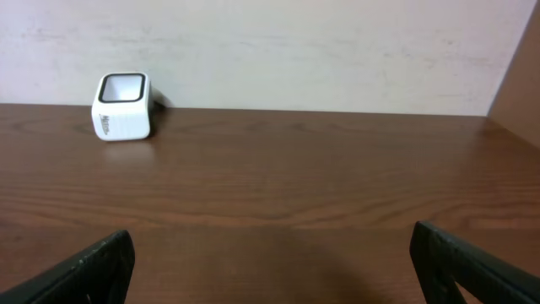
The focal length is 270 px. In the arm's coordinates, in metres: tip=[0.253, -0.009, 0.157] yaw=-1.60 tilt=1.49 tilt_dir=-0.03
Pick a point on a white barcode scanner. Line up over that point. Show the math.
White barcode scanner: pixel (122, 105)
Spot straight below the gripper: below the image
Offset right in the image ≈ -0.240 m
Offset up in the image ≈ 0.363 m
Image right, in the arm's axes = (cos(yaw), sin(yaw)) = (cos(-1.60), sin(-1.60)) = (-0.029, -1.000)
Image up, in the arm's axes = (-sin(yaw), cos(yaw)) = (1.000, -0.029)
Move = offset right * image right + offset up * image up = -0.240 * (-0.029, -1.000) + 0.363 * (1.000, -0.029) = (0.370, 0.229) m
Target = tip + move = (0.253, -0.009) + (0.370, 0.229) = (0.623, 0.220) m
Distance to move = sqrt(0.370^2 + 0.229^2) = 0.435 m
Lined up before the move (within 0.02 m)? 0.435 >= 0.02, so no
